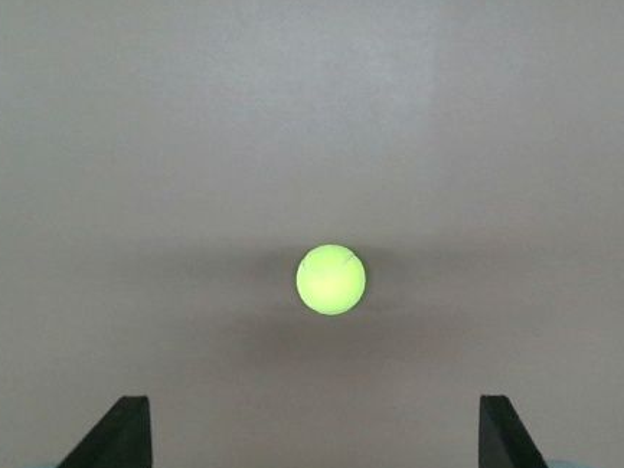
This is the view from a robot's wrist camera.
How big is the gap between the gripper tips and the tennis ball in centimetres?
33.6 centimetres

